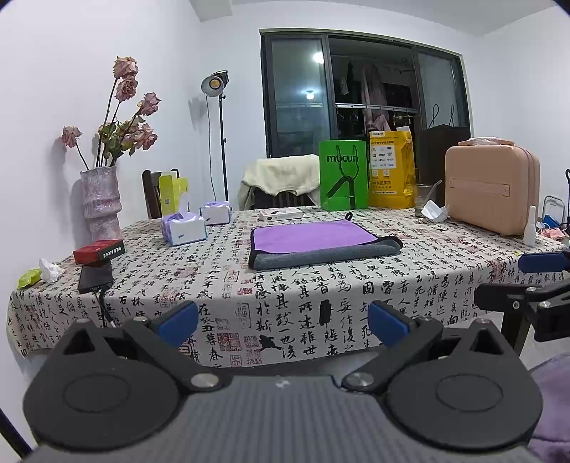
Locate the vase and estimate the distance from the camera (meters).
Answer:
(102,202), 0.649 meters

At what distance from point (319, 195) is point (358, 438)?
71.91 inches

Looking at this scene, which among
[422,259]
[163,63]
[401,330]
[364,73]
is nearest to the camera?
[401,330]

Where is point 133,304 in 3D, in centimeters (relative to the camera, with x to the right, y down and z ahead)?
(-23.5, 10.6, 36.1)

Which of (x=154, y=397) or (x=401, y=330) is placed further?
(x=401, y=330)

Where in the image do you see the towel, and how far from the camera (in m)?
(314,240), 0.601 m

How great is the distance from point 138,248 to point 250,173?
1.219 m

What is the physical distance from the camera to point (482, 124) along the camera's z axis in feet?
7.459

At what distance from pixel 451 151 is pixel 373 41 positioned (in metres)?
2.381

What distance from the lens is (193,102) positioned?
1904 mm

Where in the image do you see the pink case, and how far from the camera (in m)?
(493,186), 0.515 m

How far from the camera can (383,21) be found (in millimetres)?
1963

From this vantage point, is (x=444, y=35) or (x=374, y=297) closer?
(x=374, y=297)

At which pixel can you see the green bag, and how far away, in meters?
(344, 174), 0.964 meters

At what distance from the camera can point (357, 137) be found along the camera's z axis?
3.317m

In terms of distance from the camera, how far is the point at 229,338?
37.8cm

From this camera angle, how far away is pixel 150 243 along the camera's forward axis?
676 millimetres

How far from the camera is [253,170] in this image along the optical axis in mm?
1751

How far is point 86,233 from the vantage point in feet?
2.227

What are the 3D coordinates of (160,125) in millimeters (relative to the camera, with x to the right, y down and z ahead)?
(-709, -648, 1329)

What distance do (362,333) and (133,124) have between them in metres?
0.850
